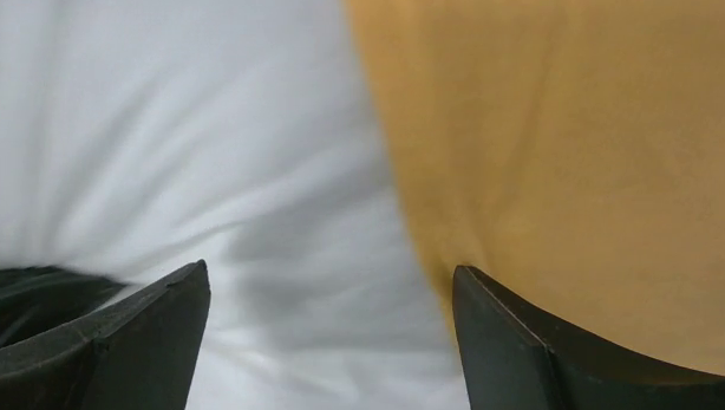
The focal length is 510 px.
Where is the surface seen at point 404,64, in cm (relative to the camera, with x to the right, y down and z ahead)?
(1.4, -4.7, 17.1)

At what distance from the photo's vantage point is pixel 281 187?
0.593 ft

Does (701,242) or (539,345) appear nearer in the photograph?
(539,345)

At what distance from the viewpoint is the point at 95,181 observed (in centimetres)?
18.9

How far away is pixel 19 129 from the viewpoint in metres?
0.185

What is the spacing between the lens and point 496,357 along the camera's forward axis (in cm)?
10.6

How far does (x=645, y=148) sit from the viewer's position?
17.3 cm

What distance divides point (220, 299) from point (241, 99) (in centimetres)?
7.3

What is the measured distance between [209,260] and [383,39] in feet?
0.325

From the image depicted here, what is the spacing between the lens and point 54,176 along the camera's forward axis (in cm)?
18.8

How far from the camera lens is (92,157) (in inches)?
7.33

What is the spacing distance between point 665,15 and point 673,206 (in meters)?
0.063

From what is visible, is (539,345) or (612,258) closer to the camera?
(539,345)

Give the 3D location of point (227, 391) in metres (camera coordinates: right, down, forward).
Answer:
(-0.053, 0.072, 0.196)

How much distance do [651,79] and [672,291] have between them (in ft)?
0.245

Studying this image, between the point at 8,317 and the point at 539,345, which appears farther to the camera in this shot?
the point at 8,317

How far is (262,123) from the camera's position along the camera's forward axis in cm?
17.7
